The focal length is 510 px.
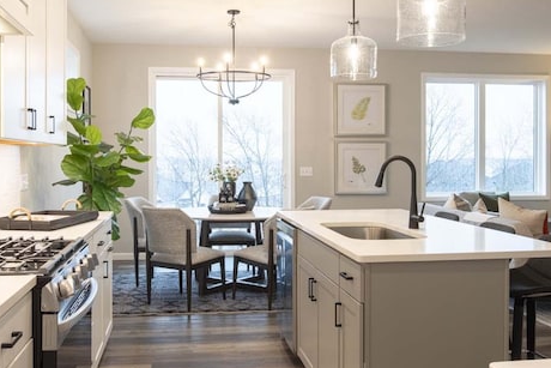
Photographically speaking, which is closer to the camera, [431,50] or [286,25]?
[286,25]

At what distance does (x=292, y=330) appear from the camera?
3160mm

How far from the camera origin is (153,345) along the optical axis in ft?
11.2

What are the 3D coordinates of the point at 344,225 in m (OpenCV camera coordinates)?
(0.40, 0.24, 2.97)

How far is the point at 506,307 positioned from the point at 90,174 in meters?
2.68

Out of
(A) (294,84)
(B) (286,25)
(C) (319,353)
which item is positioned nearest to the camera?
(C) (319,353)

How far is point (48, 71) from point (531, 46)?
6.01 meters

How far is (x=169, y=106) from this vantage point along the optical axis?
6.44 metres

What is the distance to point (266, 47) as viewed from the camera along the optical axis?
6.47m

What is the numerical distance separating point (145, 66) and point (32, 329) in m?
5.19

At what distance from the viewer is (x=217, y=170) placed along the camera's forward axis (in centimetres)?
511

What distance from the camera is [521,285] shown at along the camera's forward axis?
282 cm

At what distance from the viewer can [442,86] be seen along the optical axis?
23.1ft

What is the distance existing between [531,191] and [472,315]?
19.5 ft

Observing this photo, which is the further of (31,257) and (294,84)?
(294,84)

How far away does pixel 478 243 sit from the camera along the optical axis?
2.22m

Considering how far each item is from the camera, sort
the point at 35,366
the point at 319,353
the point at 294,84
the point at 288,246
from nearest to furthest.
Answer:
the point at 35,366 < the point at 319,353 < the point at 288,246 < the point at 294,84

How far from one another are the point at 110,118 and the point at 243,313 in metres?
3.28

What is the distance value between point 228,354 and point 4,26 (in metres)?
2.31

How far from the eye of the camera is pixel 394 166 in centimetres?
683

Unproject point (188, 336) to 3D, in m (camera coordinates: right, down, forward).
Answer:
(-0.62, 1.08, 3.61)

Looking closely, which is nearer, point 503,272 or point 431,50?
point 503,272

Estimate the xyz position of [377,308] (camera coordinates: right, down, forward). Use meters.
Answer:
(0.39, 0.47, 1.97)
